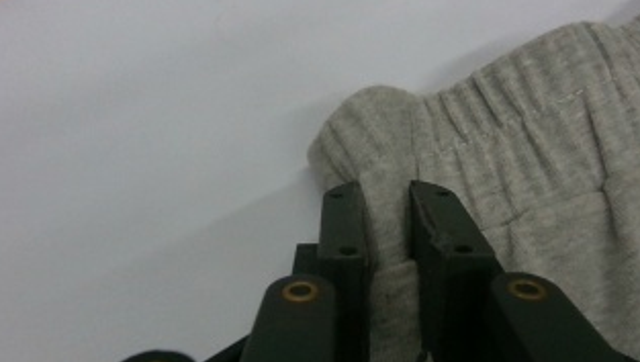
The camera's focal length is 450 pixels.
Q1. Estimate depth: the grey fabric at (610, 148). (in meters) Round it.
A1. 0.13 meters

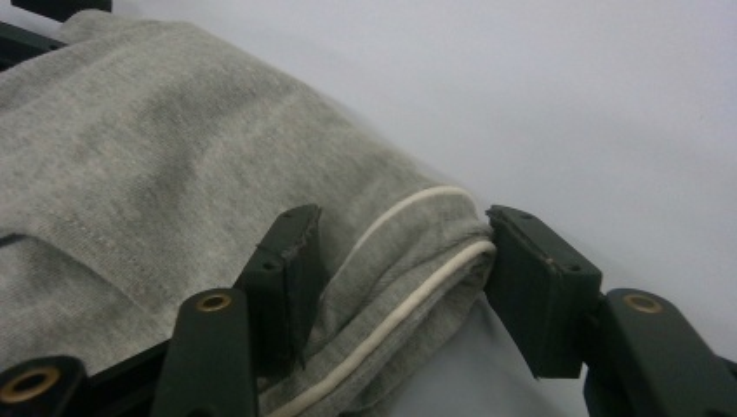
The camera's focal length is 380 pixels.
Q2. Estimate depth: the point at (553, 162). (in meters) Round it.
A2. 0.14 meters

